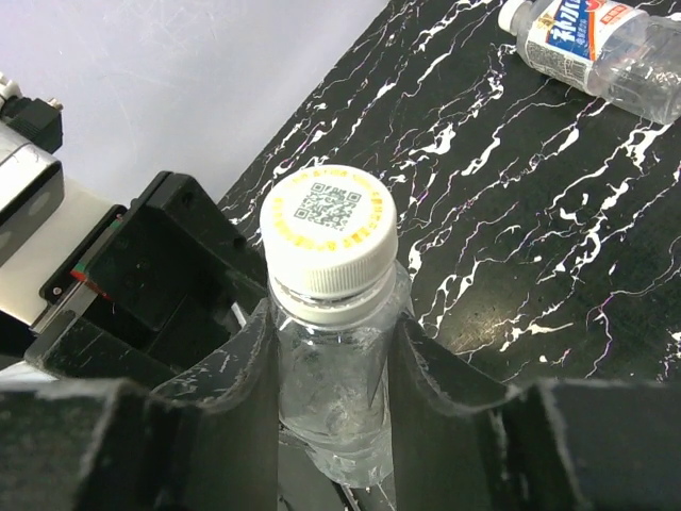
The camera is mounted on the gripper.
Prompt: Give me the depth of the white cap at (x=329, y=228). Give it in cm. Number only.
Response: 9.3

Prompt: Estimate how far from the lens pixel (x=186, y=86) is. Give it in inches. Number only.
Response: 22.2

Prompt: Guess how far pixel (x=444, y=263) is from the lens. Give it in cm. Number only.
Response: 43.0

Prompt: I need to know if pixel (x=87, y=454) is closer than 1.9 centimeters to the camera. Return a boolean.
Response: false

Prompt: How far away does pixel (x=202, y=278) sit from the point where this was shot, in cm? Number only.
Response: 20.6

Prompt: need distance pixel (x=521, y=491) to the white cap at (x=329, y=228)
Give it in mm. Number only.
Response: 63

